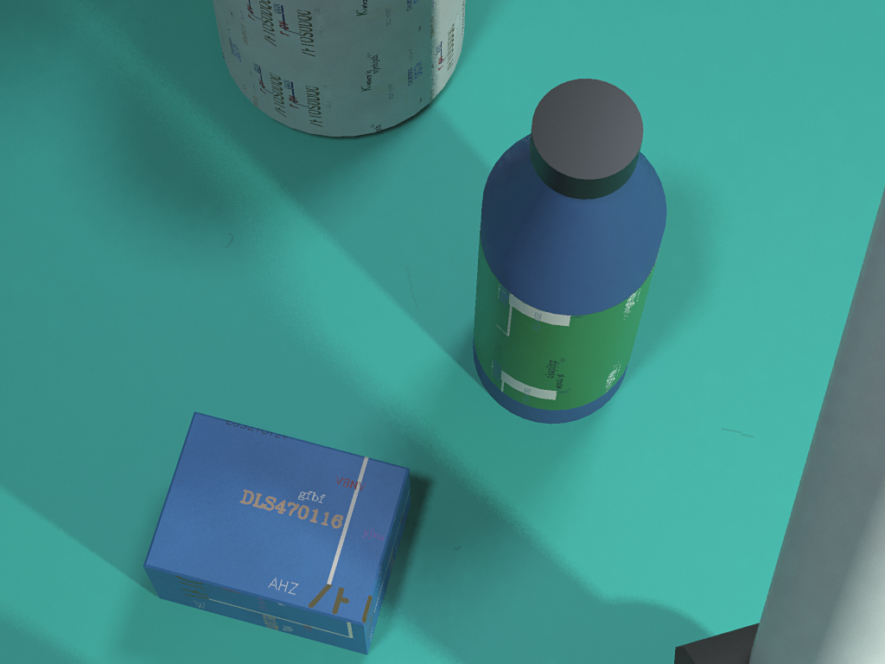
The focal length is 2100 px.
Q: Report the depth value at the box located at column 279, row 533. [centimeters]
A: 66 cm.
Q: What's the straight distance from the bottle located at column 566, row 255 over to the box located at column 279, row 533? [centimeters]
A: Best guess: 14 cm.
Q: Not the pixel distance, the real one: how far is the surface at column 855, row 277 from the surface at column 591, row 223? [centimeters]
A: About 19 cm, straight-line.
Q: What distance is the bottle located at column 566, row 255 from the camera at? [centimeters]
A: Around 59 cm.
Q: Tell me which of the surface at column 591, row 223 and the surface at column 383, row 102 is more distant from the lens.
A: Farther: the surface at column 383, row 102
